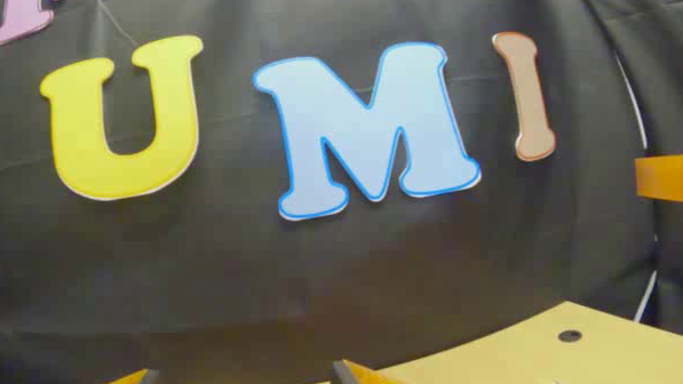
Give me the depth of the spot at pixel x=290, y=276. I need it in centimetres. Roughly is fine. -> approx. 65 centimetres
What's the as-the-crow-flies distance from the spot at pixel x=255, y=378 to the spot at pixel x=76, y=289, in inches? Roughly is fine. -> approx. 16 inches
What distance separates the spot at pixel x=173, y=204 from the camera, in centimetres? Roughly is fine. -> approx. 62 centimetres
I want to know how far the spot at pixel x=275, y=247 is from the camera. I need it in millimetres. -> approx. 652 millimetres
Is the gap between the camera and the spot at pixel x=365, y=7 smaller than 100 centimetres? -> yes
